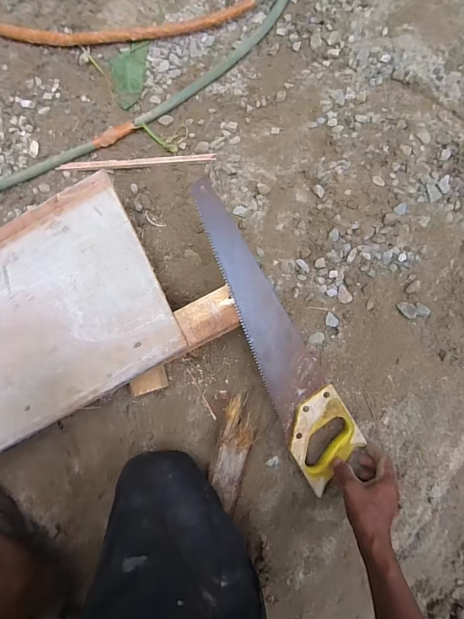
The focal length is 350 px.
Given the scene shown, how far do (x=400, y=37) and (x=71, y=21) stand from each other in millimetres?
722

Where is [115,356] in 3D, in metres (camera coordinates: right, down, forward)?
(-0.177, 0.071, 0.524)

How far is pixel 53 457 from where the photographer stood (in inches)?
23.46

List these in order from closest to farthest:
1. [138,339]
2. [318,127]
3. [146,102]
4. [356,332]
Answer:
1. [138,339]
2. [356,332]
3. [318,127]
4. [146,102]

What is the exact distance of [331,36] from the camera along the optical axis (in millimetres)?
742

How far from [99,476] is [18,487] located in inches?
6.37

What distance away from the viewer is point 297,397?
529 mm

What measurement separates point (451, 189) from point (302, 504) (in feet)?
1.984

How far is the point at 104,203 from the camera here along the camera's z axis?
1.918 feet

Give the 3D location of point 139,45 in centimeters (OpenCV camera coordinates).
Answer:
(-20.1, -57.6, 75.8)

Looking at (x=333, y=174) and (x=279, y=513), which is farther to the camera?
(x=333, y=174)

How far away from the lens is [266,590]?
55.8cm

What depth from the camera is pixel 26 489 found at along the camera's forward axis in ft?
2.006

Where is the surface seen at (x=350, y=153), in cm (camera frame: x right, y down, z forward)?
(21.8, -28.8, 63.9)

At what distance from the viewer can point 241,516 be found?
567 mm

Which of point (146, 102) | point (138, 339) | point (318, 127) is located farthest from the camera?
point (146, 102)

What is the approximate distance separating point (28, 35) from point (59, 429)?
2.826 feet

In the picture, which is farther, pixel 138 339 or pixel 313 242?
pixel 313 242

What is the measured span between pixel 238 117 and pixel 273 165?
147 mm

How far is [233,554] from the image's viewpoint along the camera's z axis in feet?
1.428

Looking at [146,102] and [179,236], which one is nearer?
[179,236]

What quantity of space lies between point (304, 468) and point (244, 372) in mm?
173

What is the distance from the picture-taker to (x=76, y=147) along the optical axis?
0.737 meters
